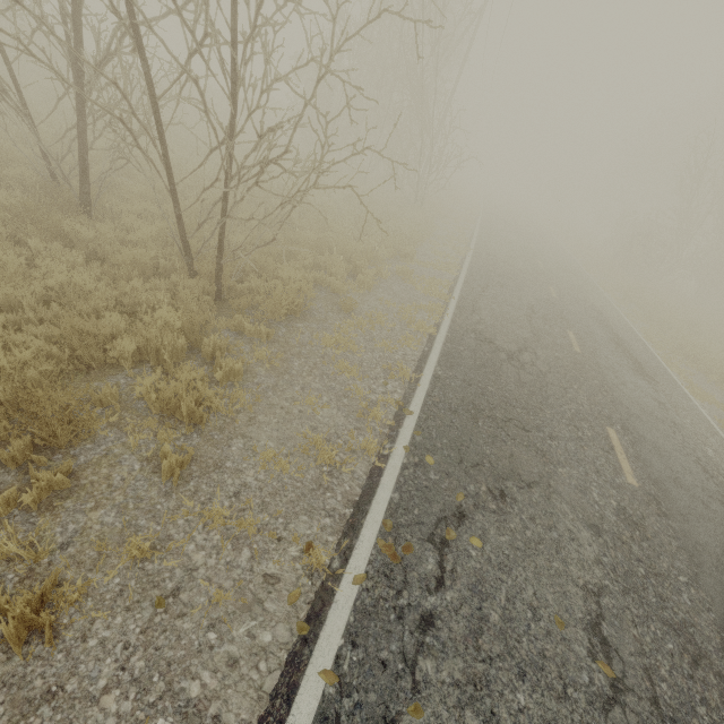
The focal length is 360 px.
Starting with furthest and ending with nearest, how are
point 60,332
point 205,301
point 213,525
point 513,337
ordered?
point 513,337 → point 205,301 → point 60,332 → point 213,525

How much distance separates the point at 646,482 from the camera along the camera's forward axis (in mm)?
5941

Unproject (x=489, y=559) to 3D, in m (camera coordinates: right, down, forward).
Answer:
(1.38, 2.13, 3.91)

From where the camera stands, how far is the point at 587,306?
1477 centimetres

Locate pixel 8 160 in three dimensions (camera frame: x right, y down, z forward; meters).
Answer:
(-7.67, -4.38, 7.86)

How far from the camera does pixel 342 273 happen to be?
9180 millimetres

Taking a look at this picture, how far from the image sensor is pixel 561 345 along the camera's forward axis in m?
9.91

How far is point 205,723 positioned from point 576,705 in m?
2.94

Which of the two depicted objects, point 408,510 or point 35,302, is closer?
point 408,510

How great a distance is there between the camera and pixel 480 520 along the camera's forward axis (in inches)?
169

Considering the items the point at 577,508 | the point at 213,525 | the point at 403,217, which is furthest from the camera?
the point at 403,217

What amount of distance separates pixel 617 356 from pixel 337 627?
440 inches

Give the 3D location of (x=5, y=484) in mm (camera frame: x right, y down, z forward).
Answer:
(-3185, 1095, 3230)

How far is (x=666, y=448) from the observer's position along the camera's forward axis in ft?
23.4

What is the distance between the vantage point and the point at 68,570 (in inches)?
113

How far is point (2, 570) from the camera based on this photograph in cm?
276

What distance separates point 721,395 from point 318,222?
1434 centimetres

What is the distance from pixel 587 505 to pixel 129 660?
541 cm

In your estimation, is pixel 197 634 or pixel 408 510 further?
pixel 408 510

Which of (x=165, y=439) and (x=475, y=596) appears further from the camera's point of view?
(x=165, y=439)

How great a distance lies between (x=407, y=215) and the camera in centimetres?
1808

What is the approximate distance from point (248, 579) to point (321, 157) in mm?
5462
